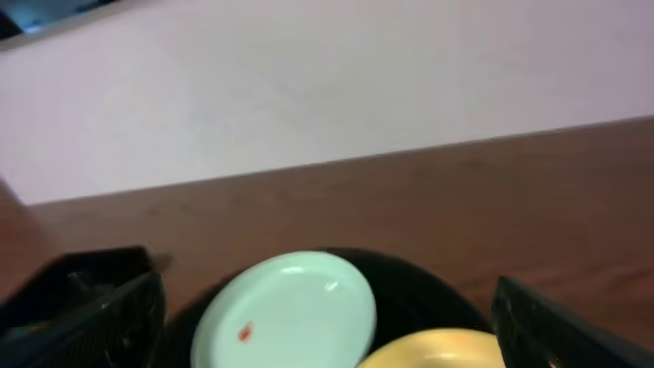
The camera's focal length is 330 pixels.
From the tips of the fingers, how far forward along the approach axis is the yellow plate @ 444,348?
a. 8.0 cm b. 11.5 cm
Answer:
b
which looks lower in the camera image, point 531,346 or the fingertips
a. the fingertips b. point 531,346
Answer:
b
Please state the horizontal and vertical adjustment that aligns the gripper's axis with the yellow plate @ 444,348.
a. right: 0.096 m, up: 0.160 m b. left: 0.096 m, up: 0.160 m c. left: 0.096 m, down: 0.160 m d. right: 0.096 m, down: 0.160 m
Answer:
d
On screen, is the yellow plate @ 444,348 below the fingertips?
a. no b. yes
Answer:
b
